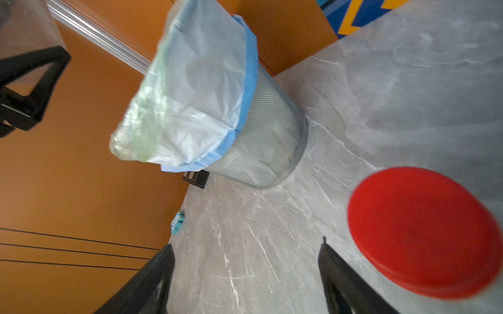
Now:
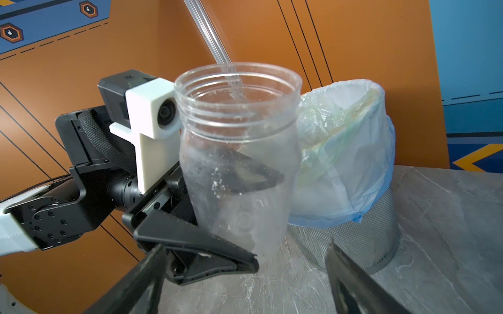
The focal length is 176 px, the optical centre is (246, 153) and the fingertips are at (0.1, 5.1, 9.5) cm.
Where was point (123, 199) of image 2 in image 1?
out of view
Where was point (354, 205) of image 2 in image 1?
[231, 123]
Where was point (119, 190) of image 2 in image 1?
out of view
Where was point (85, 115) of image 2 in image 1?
out of view
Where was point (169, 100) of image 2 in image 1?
out of view
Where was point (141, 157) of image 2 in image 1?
out of view
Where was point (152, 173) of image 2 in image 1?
out of view
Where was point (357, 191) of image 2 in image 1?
[224, 109]
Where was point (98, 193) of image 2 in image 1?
out of view
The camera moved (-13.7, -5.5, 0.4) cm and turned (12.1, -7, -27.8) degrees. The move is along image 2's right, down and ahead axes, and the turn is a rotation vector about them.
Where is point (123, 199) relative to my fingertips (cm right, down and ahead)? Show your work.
Same point in image 1: out of view, so can't triangulate
Estimated depth ~ 18.5 cm
Right of the camera ~ -12.9 cm
Down from the camera ~ 4.6 cm
From the fingertips = (right, down, depth) - fingertips = (-12.9, 4.6, 18.5) - (0.1, 5.1, 9.5) = (-13.0, -0.5, 9.0) cm
Would the fingertips close on that exact spot? no
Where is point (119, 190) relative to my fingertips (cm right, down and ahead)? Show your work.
Same point in image 1: out of view, so can't triangulate
Estimated depth ~ 18.9 cm
Right of the camera ~ -13.6 cm
Down from the camera ~ 3.7 cm
From the fingertips = (right, down, depth) - fingertips = (-13.6, 3.7, 18.9) - (0.1, 5.1, 9.5) = (-13.7, -1.4, 9.4) cm
Would the fingertips close on that exact spot? no
